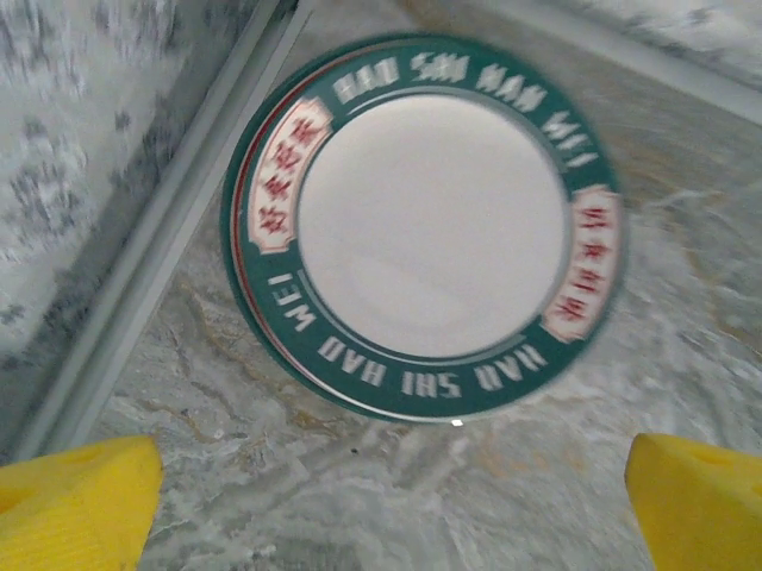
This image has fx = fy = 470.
the top round plate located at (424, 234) fingertip range - 15 cm
